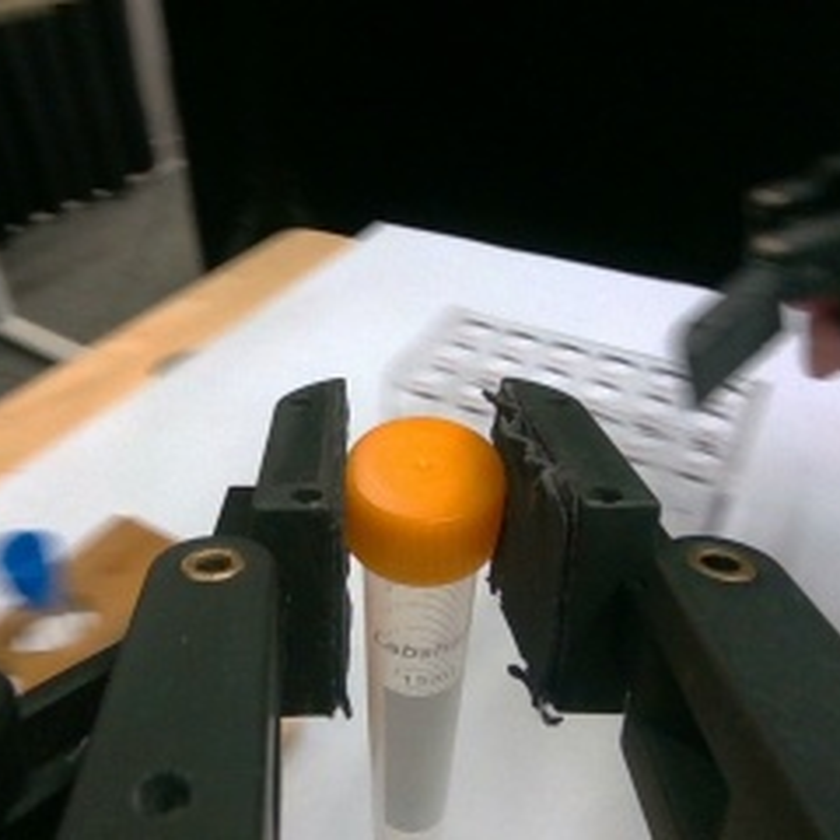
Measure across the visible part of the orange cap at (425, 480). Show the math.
Physical size ~ 2.2 cm
Edges: (425, 418), (425, 586)
Size in the image = 586 - 418 = 168 px
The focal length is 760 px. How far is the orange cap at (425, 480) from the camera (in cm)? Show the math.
Distance from the camera = focal length * physical size / size in the image = 760 * 2.2 / 168 = 10.0 cm
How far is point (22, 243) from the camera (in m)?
2.258
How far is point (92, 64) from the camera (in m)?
2.285
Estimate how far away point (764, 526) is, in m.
0.366
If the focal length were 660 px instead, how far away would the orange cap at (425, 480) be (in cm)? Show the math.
Distance from the camera = focal length * physical size / size in the image = 660 * 2.2 / 168 = 8.6 cm
